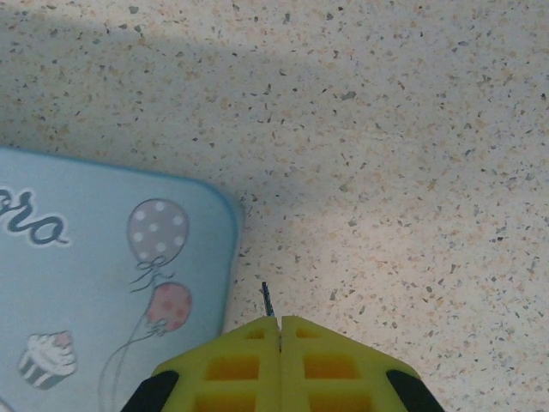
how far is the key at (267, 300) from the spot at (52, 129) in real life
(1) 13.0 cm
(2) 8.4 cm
1
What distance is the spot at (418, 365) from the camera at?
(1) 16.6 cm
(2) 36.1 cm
1
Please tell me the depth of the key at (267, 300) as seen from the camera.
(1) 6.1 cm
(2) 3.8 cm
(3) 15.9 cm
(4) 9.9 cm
3
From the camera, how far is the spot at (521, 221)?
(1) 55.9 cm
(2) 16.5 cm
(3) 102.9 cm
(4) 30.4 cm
2
